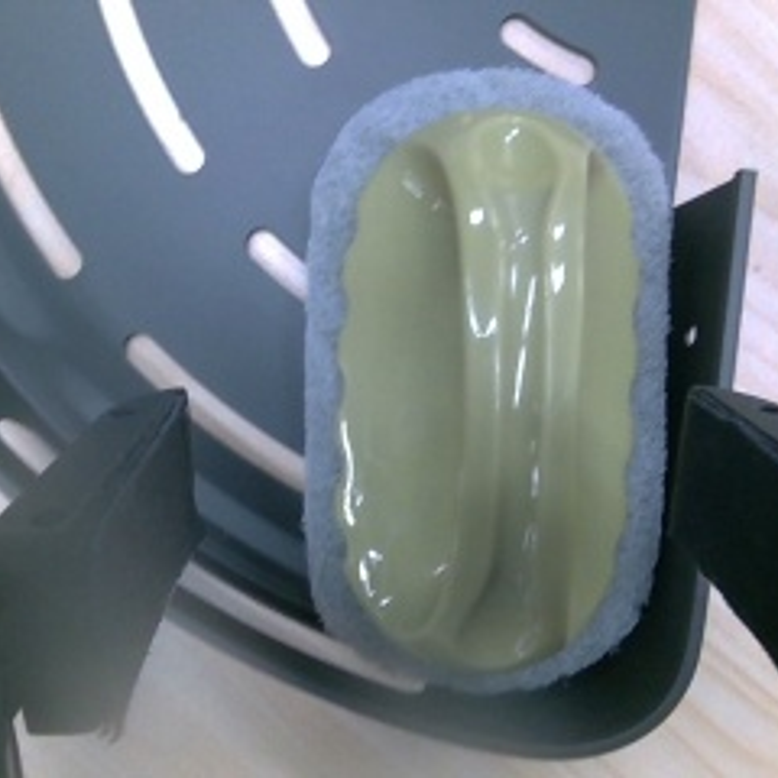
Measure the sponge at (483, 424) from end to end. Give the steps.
Actual size ≈ 13.4 cm
Edges: (477, 688), (492, 73)
Apparent size = sqrt((492 - 477)^2 + (688 - 73)^2) = 615 px
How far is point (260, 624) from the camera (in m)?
0.18
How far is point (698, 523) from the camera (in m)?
0.09
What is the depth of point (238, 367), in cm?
17.7
